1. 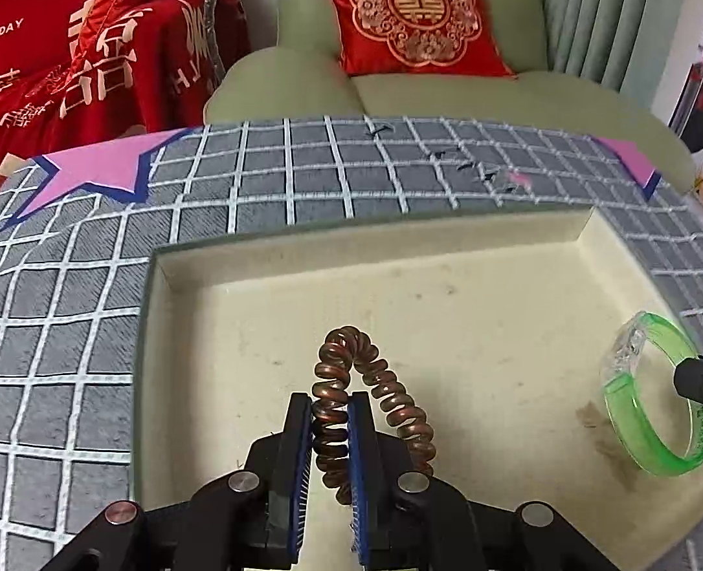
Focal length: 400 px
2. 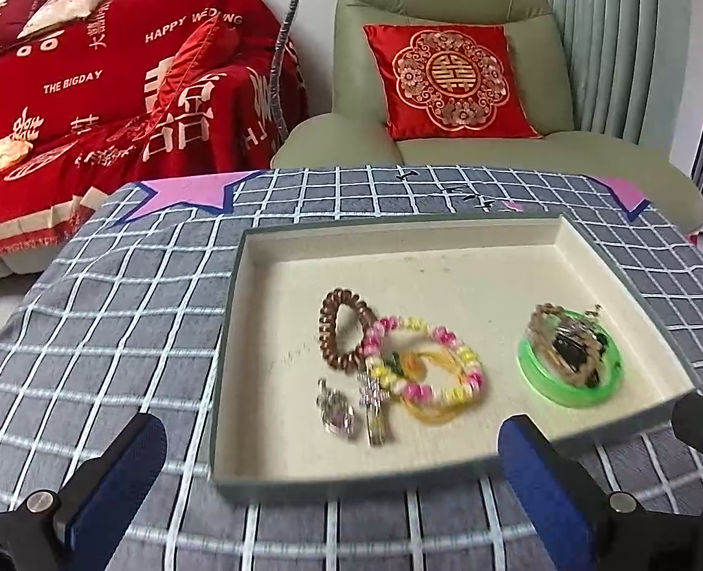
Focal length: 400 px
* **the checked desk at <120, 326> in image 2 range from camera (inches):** 10.4
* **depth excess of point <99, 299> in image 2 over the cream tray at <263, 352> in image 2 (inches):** 1.7
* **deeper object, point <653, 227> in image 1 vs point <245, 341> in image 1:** point <653, 227> in image 1
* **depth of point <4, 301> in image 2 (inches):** 40.4
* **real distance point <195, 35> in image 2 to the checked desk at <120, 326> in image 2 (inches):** 35.8
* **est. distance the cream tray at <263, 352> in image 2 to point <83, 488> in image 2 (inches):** 7.1
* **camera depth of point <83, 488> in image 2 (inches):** 2.5
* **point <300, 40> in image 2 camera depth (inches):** 52.3
